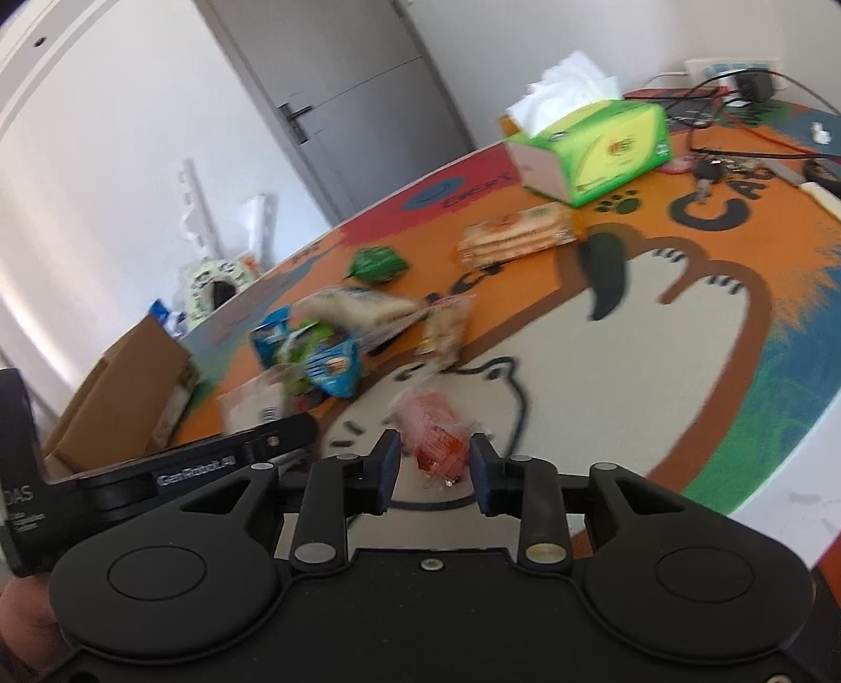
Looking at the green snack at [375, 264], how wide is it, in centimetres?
3.3

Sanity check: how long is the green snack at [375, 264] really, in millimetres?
52

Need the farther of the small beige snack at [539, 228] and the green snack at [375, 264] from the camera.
green snack

